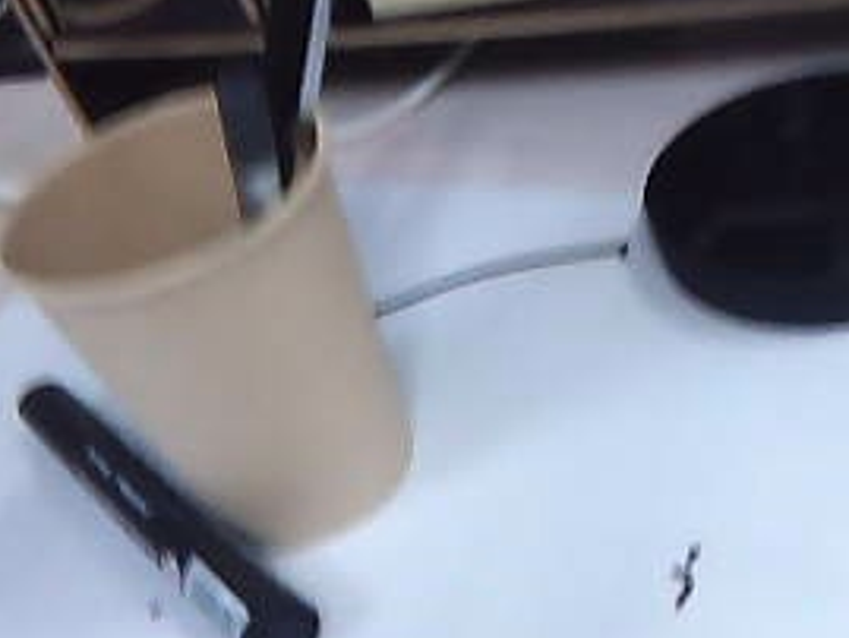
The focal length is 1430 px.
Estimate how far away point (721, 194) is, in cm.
41.4
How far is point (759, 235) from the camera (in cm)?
40.3
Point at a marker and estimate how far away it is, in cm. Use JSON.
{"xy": [273, 626], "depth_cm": 31.1}
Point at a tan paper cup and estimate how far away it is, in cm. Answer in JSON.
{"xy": [231, 339], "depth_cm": 30.2}
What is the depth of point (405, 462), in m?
0.360
